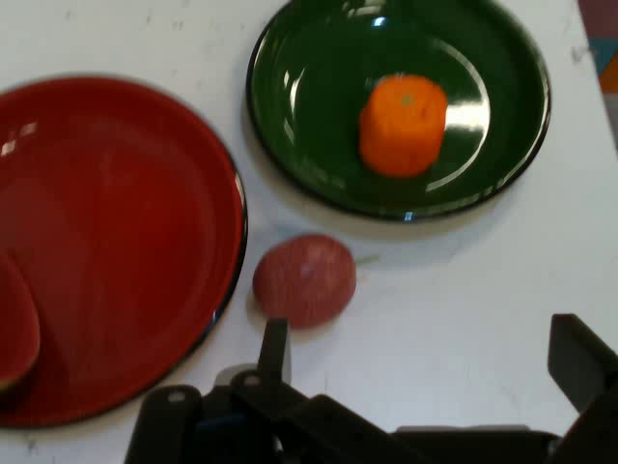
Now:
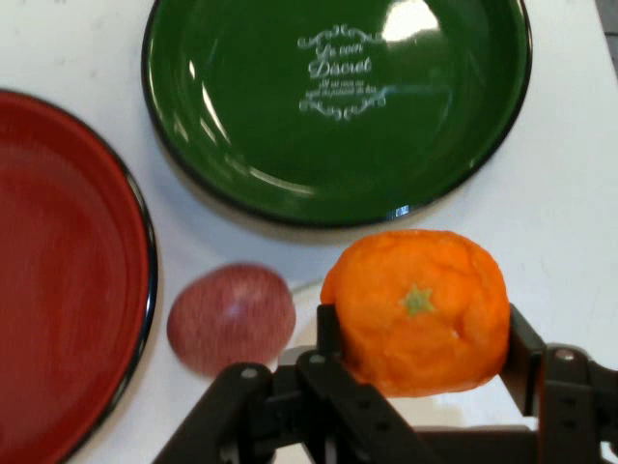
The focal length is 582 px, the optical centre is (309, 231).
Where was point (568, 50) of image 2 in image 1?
[575, 113]
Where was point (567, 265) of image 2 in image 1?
[572, 271]
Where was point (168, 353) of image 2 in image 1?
[242, 309]
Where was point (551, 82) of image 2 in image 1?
[562, 135]
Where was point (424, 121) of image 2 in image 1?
[462, 151]
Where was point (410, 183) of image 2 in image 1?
[450, 195]
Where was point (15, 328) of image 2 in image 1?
[116, 276]
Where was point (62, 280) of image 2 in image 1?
[160, 242]
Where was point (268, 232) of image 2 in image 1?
[332, 223]
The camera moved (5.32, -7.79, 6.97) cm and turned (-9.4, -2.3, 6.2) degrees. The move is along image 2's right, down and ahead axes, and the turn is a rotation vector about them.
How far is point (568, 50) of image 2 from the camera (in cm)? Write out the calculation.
Match in image 1: (575, 113)
Lens distortion: small
Without the rotation = (575, 113) rotated by (9.4, 2.3, -6.2) degrees = (598, -26)
Shift in y = -26 − 50 = -76 px
Pixels from centre = -26 − 231 = -257 px
Depth = (focal length × move down − pixels from centre × move ahead) ÷ shift = (582 × (-7.79) − (-257) × 6.97) ÷ (-76) = (-4533.78 − (-1791.29)) ÷ (-76) = -2742.49 ÷ (-76) = 36.1 cm
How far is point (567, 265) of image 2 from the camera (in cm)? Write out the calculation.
Match in image 1: (572, 271)
Lens distortion: small
Without the rotation = (572, 271) rotated by (9.4, 2.3, -6.2) degrees = (600, 145)
Shift in y = 145 − 265 = -120 px
Pixels from centre = 145 − 231 = -86 px
Depth = (focal length × move down − pixels from centre × move ahead) ÷ shift = (582 × (-7.79) − (-86) × 6.97) ÷ (-120) = (-4533.78 − (-599.42)) ÷ (-120) = -3934.36 ÷ (-120) = 32.8 cm
